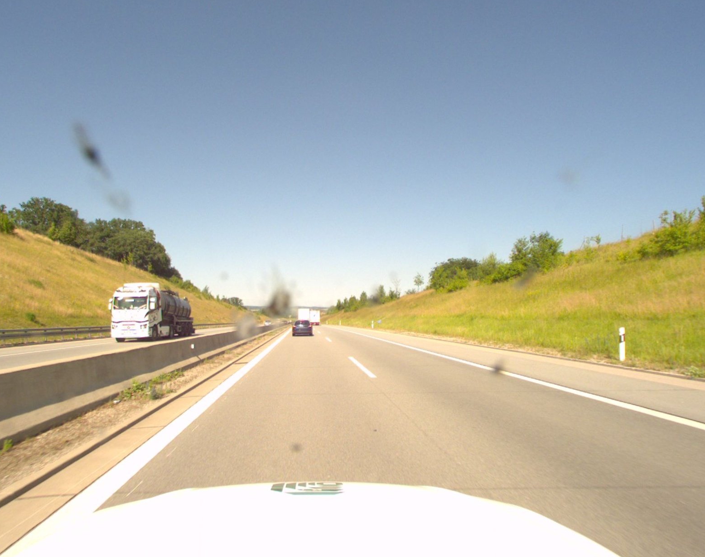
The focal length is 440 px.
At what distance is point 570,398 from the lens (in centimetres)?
845

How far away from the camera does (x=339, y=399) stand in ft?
26.9

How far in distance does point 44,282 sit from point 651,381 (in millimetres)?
51470

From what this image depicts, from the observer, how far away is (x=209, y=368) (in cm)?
1297

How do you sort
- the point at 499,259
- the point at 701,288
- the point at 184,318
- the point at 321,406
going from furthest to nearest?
the point at 499,259 > the point at 184,318 > the point at 701,288 > the point at 321,406

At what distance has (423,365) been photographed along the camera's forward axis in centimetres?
1386

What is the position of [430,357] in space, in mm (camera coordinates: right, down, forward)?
(2778, 2962, 16657)

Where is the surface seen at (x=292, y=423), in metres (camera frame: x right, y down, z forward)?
(-0.90, 2.07, 6.14)

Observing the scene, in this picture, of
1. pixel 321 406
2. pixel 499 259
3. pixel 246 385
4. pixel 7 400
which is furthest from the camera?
pixel 499 259

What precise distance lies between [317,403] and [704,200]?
30881 mm

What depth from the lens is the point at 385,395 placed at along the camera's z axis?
8.50 m

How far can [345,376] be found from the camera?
11232mm

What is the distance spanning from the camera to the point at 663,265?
25.2 m

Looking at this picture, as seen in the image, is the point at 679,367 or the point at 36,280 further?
the point at 36,280

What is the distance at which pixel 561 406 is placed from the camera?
302 inches

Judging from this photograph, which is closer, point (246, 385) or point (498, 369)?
point (246, 385)

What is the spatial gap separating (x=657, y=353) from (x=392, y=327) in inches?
1643

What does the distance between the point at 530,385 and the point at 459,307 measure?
33304 millimetres

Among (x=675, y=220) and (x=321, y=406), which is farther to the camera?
(x=675, y=220)

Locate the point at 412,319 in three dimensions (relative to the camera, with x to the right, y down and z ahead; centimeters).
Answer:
(691, 503, 5390)

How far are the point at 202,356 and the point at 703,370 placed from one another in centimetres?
1407

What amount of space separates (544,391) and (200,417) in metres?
6.74

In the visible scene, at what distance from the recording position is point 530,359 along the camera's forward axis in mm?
15833
